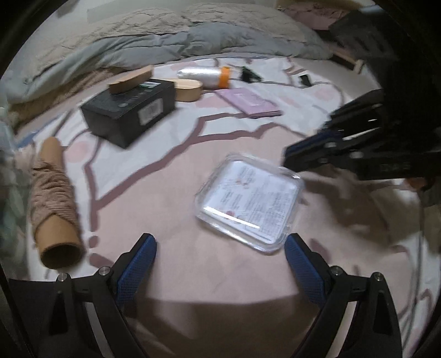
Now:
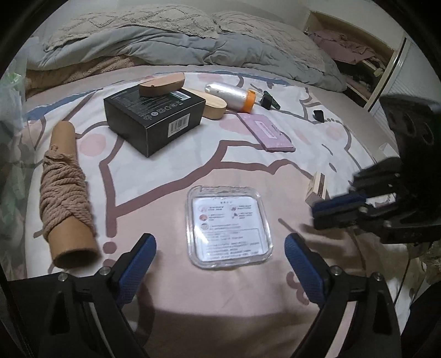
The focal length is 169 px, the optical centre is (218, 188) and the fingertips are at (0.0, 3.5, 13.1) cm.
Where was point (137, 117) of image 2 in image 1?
[107, 112]
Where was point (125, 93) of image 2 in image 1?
[98, 96]
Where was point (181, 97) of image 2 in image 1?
[150, 85]
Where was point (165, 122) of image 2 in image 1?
[135, 110]
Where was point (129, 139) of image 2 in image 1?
[109, 137]
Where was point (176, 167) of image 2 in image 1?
[152, 151]
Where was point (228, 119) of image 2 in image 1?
[205, 98]
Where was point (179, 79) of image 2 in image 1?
[145, 70]
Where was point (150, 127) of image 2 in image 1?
[120, 118]
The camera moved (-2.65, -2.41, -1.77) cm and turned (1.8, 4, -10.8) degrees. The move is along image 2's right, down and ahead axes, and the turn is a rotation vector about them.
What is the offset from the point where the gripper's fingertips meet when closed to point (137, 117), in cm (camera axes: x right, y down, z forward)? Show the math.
Same point in image 1: (107, 112)
Lens distortion: too large to triangulate
Depth by eye ~ 15.1 cm
Right of the camera ~ -8.4 cm
Down from the camera ~ -7.5 cm
Offset = (right, down, depth) - fingertips = (-8.4, -7.5, 15.1) - (0.0, 3.5, 13.1) = (-8.4, -11.0, 2.0) cm
Between the fingers? no
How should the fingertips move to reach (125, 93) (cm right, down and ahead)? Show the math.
Same point in image 1: (98, 96)
Lens distortion: too large to triangulate
Depth by eye ~ 17.0 cm
Right of the camera ~ -12.1 cm
Down from the camera ~ -12.4 cm
Offset = (right, down, depth) - fingertips = (-12.1, -12.4, 17.0) - (0.0, 3.5, 13.1) = (-12.1, -15.9, 3.9) cm
Between the fingers? no
